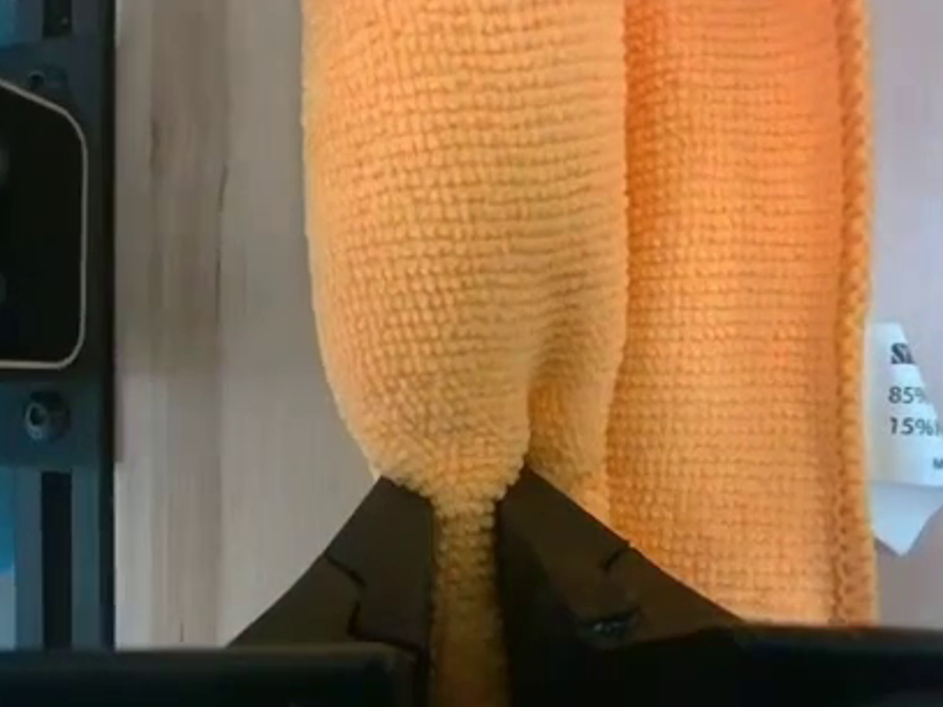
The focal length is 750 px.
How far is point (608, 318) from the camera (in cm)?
8.9
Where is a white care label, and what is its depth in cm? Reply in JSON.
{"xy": [916, 478], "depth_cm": 8.7}
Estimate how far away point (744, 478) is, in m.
0.09
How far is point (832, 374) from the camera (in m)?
0.09
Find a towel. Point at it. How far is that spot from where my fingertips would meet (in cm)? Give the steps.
Where the fingertips would meet: at (435, 485), depth ≈ 10.9 cm
Towel: at (587, 96), depth ≈ 8.5 cm
Forward = object depth − fingertip depth = 8.5 − 10.9 = -2.4 cm
Right of the fingertips ≈ 1.5 cm
Down from the fingertips ≈ -4.8 cm
Straight-line distance = √(forward² + right² + down²) = √((-2.4)² + 1.5² + (-4.8)²) = 5.6 cm
